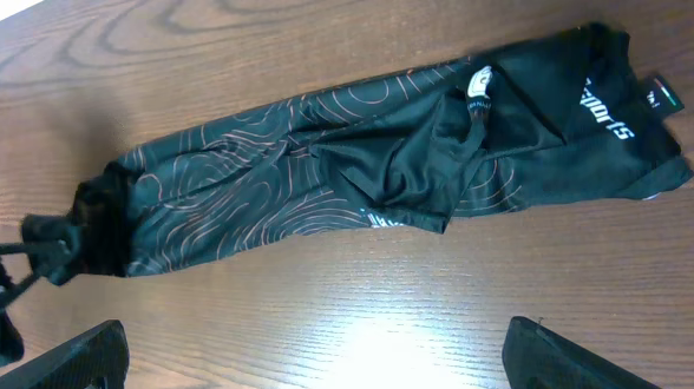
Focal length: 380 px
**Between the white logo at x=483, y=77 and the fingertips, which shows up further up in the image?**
the white logo at x=483, y=77

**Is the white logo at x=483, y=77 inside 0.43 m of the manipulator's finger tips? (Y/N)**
Y

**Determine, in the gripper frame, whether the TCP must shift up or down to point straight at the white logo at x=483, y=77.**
up

